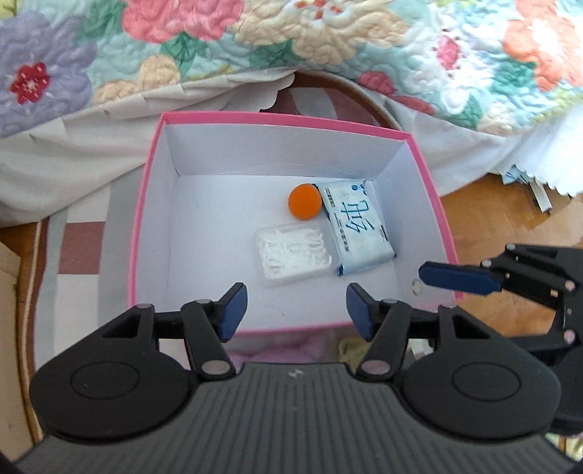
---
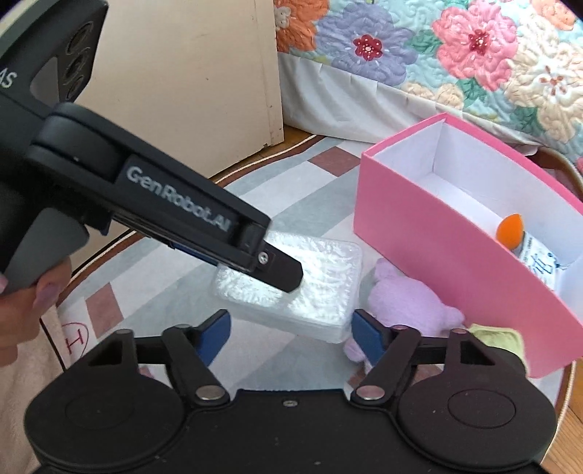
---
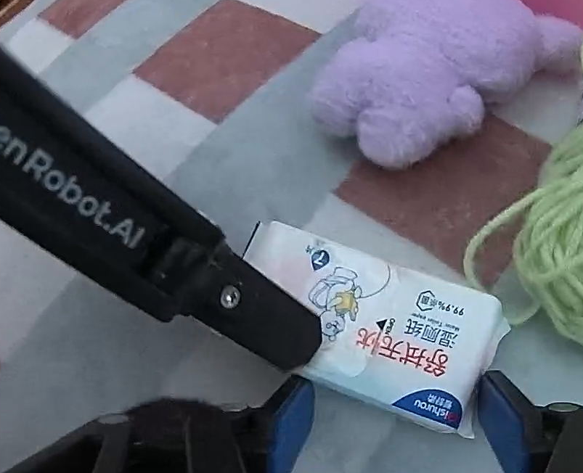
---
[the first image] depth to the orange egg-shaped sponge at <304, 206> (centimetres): 31
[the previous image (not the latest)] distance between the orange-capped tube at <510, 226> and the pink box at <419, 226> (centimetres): 17
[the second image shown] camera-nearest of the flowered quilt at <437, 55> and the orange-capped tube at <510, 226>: orange-capped tube
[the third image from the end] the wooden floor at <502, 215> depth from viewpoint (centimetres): 47
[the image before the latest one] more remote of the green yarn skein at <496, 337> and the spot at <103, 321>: spot at <103, 321>
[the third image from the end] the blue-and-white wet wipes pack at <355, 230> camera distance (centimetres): 32
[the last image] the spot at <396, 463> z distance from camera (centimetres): 15
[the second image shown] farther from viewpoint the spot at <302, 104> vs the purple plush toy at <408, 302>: spot at <302, 104>
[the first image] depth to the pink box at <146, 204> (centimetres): 20
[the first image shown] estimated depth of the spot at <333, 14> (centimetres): 18
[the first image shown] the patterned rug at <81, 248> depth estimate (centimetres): 26
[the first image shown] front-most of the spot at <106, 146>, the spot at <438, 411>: spot at <438, 411>
